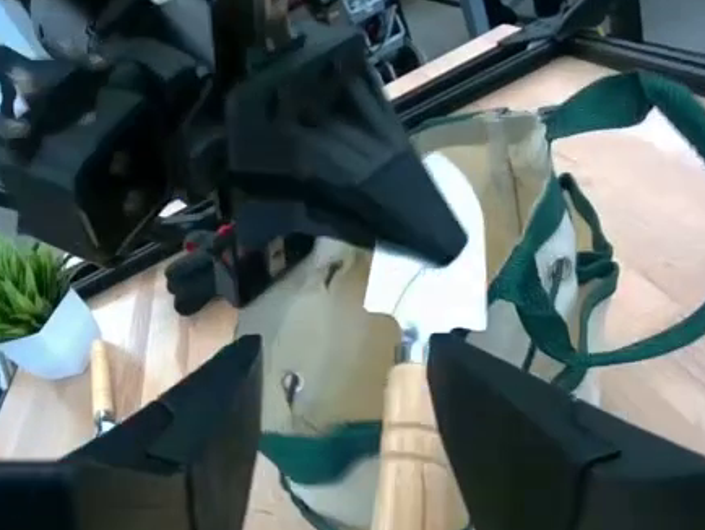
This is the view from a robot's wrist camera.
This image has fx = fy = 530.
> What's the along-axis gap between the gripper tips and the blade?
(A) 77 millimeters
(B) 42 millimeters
(B)
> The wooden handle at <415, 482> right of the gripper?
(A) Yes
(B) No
(A)
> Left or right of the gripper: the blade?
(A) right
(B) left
(A)
